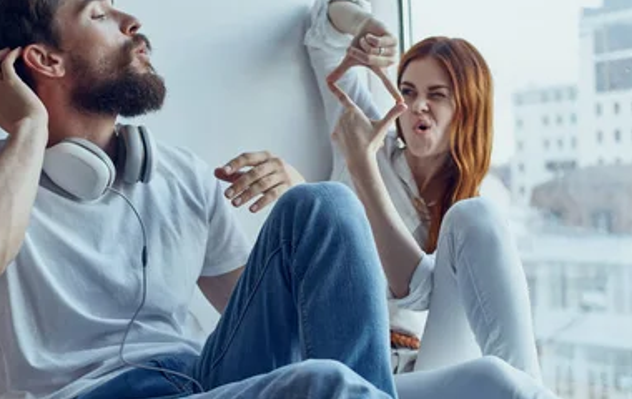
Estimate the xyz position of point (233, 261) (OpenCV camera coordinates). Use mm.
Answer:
(-148, 112, 1832)

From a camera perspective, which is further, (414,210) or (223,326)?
(414,210)

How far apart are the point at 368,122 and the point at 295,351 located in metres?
0.64

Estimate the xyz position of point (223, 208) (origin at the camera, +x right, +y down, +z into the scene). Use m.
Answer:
(-0.17, 0.02, 1.83)

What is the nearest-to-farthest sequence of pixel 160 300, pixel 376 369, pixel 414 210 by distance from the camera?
pixel 376 369, pixel 160 300, pixel 414 210

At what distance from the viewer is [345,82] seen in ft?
7.47

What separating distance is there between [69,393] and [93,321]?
0.13 metres

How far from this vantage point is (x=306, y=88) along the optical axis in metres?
2.32

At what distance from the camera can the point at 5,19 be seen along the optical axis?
5.62 ft

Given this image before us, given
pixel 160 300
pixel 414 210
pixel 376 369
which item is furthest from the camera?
pixel 414 210

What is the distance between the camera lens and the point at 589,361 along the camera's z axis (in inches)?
90.4

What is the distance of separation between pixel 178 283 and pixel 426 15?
1.19m

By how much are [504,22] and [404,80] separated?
0.42 meters

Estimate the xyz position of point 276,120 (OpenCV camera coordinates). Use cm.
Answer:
(-9, -17, 227)

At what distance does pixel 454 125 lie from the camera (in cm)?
211

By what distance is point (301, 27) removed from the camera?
2.31 m

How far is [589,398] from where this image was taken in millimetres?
2300

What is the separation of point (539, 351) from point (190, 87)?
1.04 metres

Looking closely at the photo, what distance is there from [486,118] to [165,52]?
2.22 feet

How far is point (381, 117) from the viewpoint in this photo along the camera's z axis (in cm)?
223

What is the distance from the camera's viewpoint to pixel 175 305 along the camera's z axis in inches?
66.9

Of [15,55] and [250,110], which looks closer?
[15,55]

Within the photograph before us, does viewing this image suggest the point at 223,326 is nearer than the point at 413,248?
Yes
